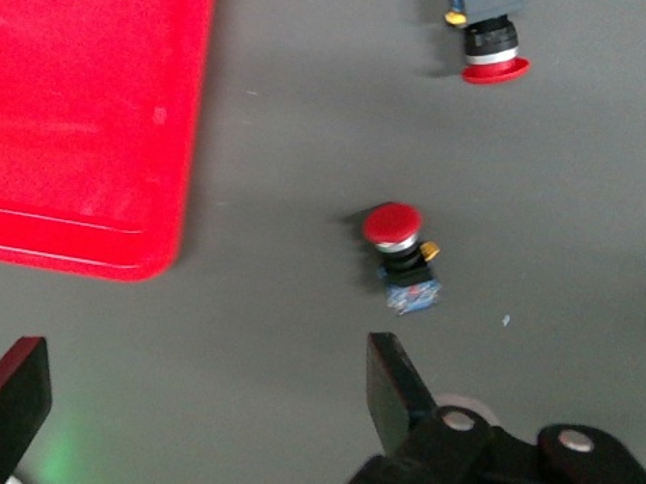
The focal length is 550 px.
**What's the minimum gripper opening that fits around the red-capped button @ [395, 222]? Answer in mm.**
The red-capped button @ [395, 222]: about 37 millimetres.

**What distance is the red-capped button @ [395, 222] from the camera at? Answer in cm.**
37.1 centimetres.

